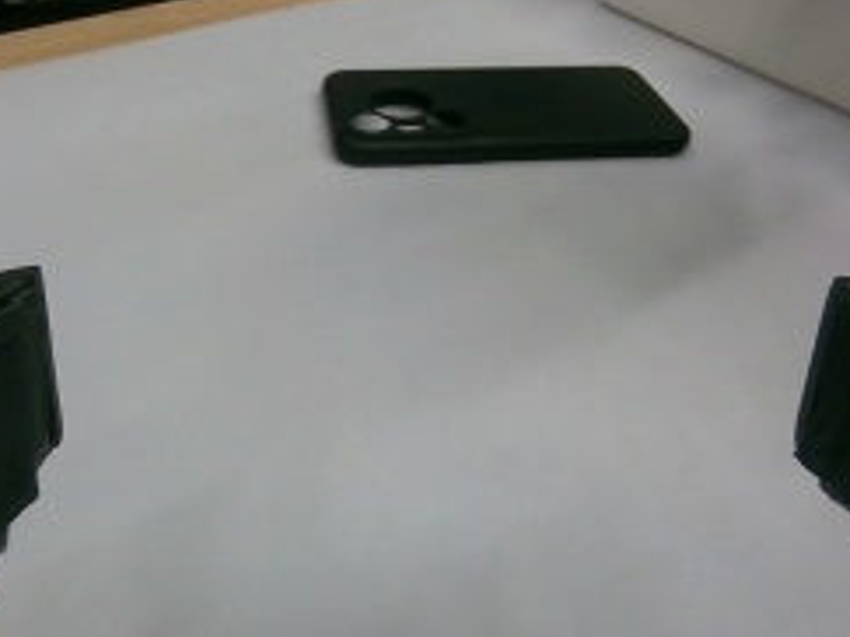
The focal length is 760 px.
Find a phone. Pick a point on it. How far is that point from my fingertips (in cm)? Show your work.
Where the fingertips would meet: pixel (424, 287), depth: about 11.2 cm
Phone: pixel (414, 117), depth: about 34.8 cm
Ahead = object depth - fingertip depth = 34.8 - 11.2 = 23.6 cm
Right of the fingertips: about 1.7 cm
Down from the fingertips: about -7.4 cm
Total distance = sqrt(ahead^2 + right^2 + down^2) = sqrt(23.6^2 + 1.7^2 + (-7.4)^2) = 24.8 cm
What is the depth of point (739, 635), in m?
0.18
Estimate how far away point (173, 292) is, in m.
0.26
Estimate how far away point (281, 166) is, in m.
0.33
